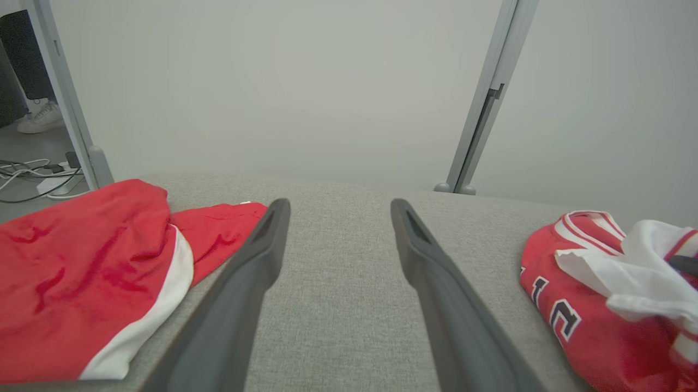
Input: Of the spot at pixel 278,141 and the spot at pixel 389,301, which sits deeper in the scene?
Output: The spot at pixel 278,141, by depth.
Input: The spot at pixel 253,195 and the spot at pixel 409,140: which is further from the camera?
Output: It would be the spot at pixel 409,140.
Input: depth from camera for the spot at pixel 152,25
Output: Around 569 millimeters.
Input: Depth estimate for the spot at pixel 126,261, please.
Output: It's 191 millimeters away.
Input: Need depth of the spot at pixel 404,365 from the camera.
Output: It's roughly 179 millimeters from the lens.
